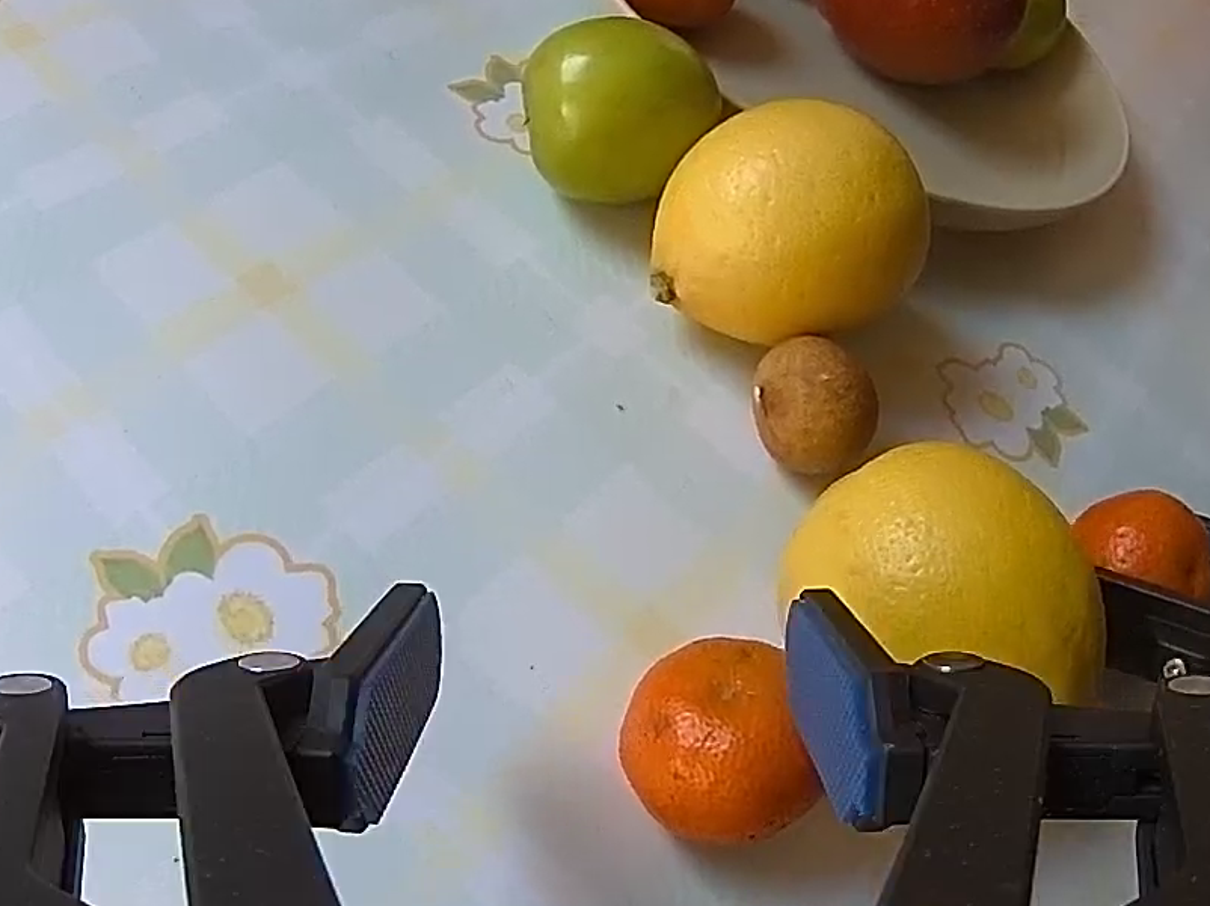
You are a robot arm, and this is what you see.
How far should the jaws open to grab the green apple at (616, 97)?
That'd be about 4.6 centimeters.
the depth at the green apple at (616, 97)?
About 25.1 centimeters.
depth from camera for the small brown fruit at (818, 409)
Looks like 22.9 centimeters.
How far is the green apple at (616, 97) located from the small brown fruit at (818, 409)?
The distance is about 8.3 centimeters.
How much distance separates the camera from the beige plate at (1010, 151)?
Close to 35.2 centimeters.
